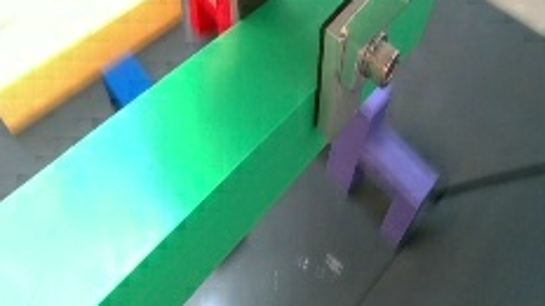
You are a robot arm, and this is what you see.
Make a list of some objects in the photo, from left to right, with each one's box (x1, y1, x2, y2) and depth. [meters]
blue block: [103, 54, 153, 111]; 0.400 m
purple H-shaped block: [327, 87, 437, 247]; 0.336 m

